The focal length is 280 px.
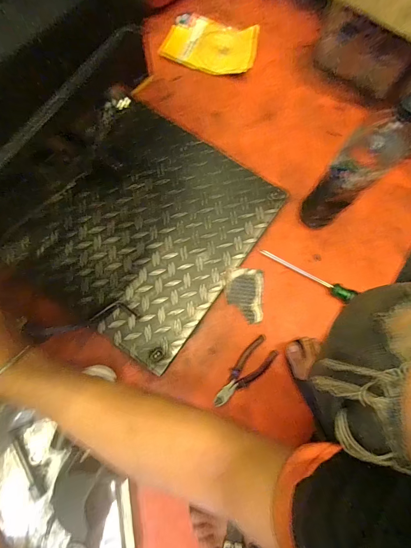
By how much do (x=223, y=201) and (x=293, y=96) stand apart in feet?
1.22

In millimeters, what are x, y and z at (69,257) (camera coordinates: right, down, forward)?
(-297, -36, 608)

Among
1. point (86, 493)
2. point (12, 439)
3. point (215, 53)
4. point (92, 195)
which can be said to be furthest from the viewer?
point (215, 53)

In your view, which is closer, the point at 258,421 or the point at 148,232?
the point at 258,421

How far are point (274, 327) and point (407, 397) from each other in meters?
0.43

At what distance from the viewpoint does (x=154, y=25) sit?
797 mm

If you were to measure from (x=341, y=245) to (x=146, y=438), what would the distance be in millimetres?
562

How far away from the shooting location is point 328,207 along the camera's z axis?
0.55 metres

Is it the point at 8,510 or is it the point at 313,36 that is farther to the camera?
the point at 313,36

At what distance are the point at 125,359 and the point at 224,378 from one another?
20.1 cm

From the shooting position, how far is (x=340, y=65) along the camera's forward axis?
2.491 ft

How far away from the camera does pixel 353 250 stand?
0.63 meters

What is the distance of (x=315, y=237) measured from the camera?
632 mm

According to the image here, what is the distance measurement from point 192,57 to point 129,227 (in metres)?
0.53

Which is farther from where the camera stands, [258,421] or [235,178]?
[235,178]

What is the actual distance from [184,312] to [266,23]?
2.963ft

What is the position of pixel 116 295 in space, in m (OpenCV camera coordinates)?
(-0.187, 0.046, 0.588)

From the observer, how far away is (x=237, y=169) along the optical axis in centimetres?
67.3

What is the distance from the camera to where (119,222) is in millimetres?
633

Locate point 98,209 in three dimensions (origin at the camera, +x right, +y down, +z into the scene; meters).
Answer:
(-0.245, -0.147, 0.639)

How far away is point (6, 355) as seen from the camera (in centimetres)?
28.0

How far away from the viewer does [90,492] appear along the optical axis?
1.518ft

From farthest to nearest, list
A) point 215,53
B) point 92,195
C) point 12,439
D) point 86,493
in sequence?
1. point 215,53
2. point 92,195
3. point 12,439
4. point 86,493
